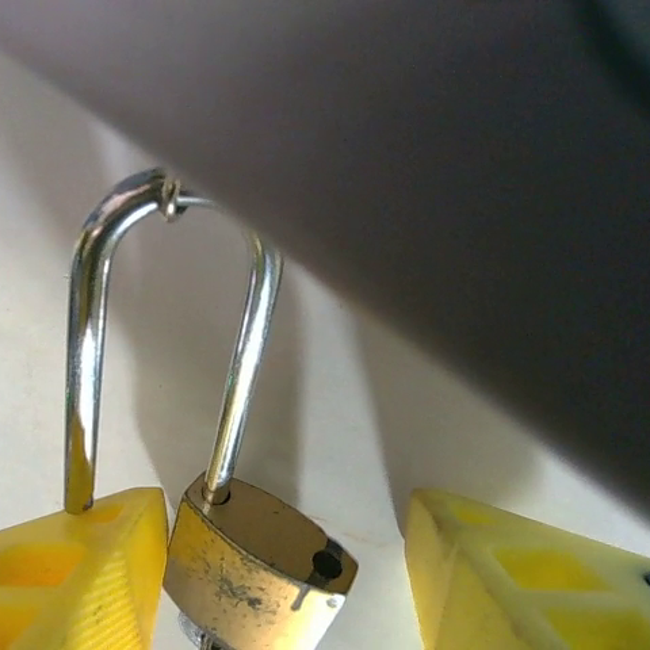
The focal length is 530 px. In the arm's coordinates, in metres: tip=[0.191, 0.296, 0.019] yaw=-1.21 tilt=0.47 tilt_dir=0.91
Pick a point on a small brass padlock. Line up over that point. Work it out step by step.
Small brass padlock: pixel (256, 562)
Where the gripper would land: (287, 515)
Error right in the picture: about -0.002 m
Error up in the picture: about -0.002 m
Picture right, in the arm's axes = (cos(yaw), sin(yaw)) = (cos(-1.21), sin(-1.21)) = (0.353, -0.936)
Picture up, in the arm's axes = (-sin(yaw), cos(yaw)) = (0.936, 0.353)
Move = error right * picture right + error up * picture up = -0.002 * (0.353, -0.936) + (-0.002) * (0.936, 0.353) = (-0.003, 0.001) m
New position = tip + move = (0.191, 0.296) + (-0.003, 0.001) = (0.188, 0.297) m
Distance to move = sqrt((-0.003)^2 + 0.001^2) = 0.003 m
Lined up before the move (within 0.02 m)? 0.003 < 0.02, so yes
